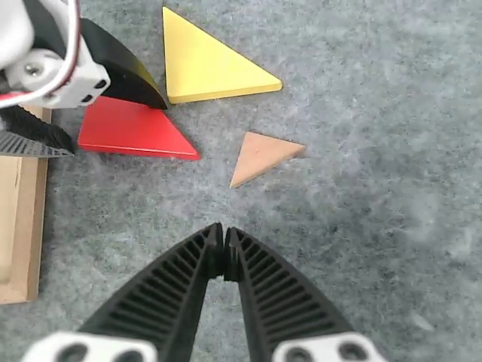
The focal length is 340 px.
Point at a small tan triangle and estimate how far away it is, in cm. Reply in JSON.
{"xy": [260, 157], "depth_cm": 19.5}
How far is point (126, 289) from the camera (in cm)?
9.2
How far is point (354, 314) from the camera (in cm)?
17.1
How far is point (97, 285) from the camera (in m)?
0.181
